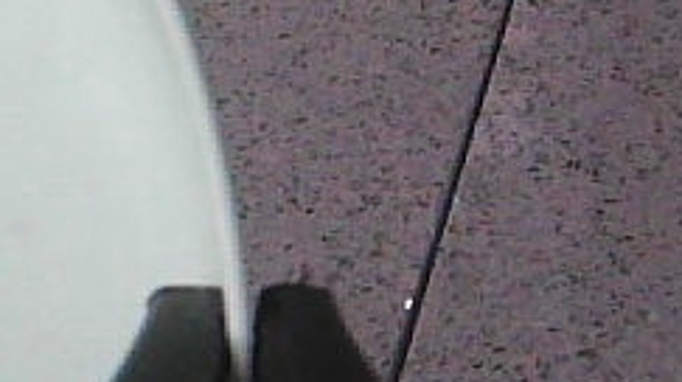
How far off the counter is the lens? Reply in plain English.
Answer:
The camera is 11.2 in above the counter.
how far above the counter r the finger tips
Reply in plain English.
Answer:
To bring its tips level with the counter, the hand must descend 7.2 in.
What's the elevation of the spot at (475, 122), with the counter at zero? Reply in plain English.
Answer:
The spot at (475, 122) is 0.0 in above the counter.
